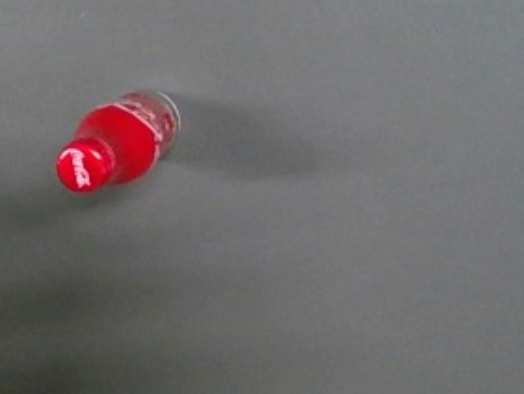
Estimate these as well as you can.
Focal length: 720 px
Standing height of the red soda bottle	19.0 centimetres
